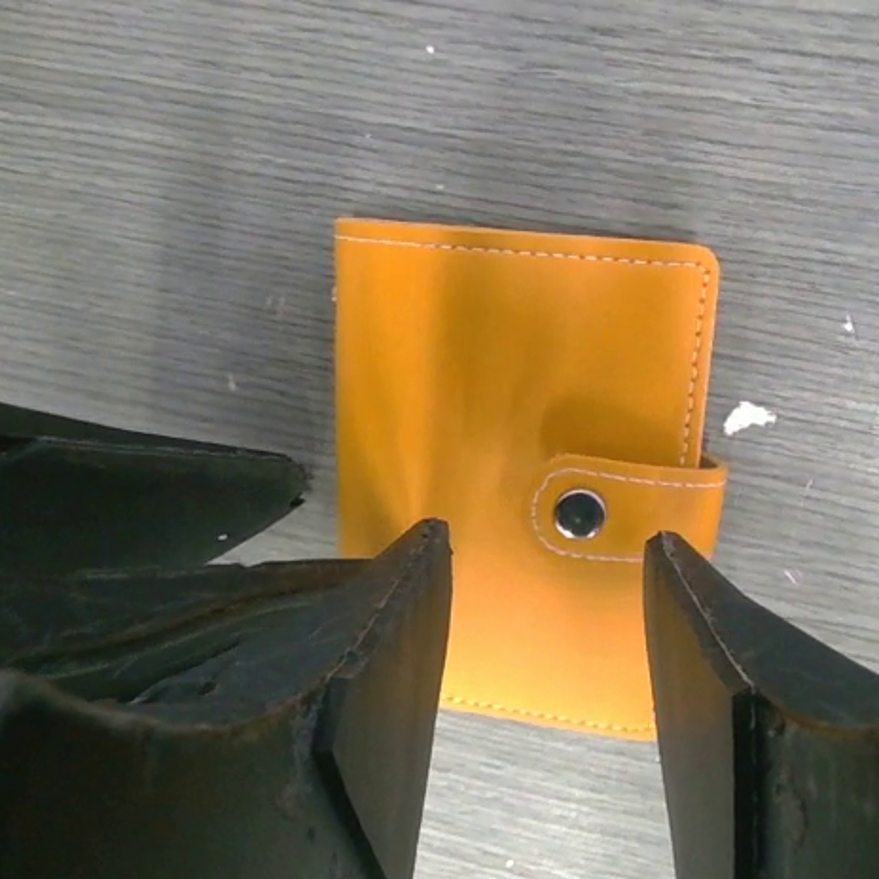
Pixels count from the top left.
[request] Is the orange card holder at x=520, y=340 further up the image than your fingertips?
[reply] Yes.
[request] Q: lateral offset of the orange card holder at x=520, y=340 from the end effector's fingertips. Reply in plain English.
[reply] The sideways correction needed to align the end effector with the orange card holder at x=520, y=340 is 0.5cm to the left.
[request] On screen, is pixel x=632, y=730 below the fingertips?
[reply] Yes.
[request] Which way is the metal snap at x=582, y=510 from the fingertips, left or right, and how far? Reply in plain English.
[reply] To line the gripper up with the metal snap at x=582, y=510, it needs to move 0.7cm to the right.
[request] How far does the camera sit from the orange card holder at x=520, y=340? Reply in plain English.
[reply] In this image, the depth of the orange card holder at x=520, y=340 is roughly 15.7cm.
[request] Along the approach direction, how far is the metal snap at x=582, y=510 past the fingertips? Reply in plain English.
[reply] Along the gripper's pointing direction, the metal snap at x=582, y=510 lies ahead of the fingertips by 1.1cm.
